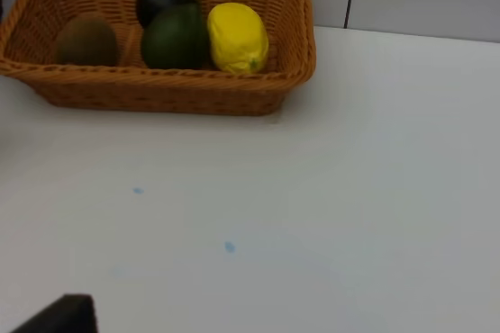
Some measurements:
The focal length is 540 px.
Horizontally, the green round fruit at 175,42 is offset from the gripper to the left.
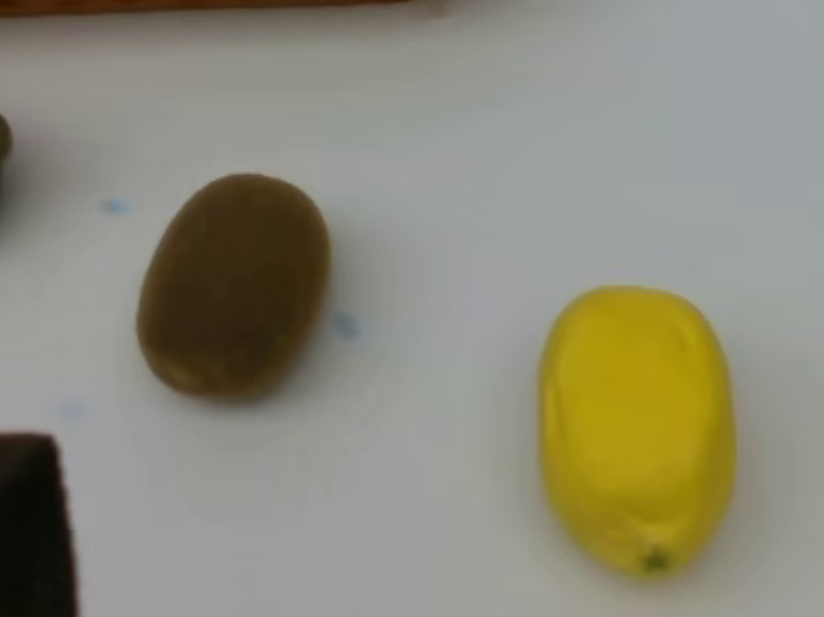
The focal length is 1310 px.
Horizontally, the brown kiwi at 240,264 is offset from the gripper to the left.
